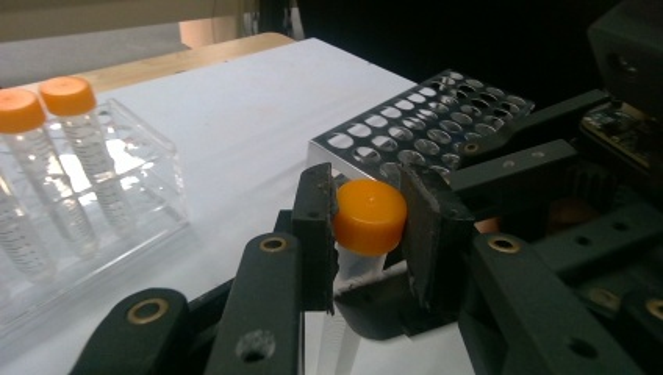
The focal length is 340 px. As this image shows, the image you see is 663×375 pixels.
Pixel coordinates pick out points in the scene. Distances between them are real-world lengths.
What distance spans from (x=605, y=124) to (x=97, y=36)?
8.414 ft

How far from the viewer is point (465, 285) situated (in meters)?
0.076

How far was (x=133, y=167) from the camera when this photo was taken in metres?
0.203

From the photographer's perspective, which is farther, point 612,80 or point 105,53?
point 105,53

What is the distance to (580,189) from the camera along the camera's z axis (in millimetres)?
115

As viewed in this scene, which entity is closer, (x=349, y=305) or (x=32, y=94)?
(x=349, y=305)

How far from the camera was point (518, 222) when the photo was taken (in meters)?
0.133

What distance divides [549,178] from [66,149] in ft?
0.758

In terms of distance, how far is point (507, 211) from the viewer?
124mm

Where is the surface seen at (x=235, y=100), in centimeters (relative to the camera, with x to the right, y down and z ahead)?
(-11.4, -10.4, 40.9)

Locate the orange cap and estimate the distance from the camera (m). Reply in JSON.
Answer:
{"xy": [371, 216], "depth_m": 0.095}

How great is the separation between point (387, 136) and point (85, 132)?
0.191m

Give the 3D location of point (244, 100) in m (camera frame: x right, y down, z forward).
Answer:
(-0.103, -0.105, 0.412)

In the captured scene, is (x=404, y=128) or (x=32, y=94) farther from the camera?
(x=404, y=128)

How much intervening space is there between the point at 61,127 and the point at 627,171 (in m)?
0.239

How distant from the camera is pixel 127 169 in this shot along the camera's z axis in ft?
0.658

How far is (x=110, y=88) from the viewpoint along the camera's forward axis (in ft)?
1.388

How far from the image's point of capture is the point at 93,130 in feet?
0.576
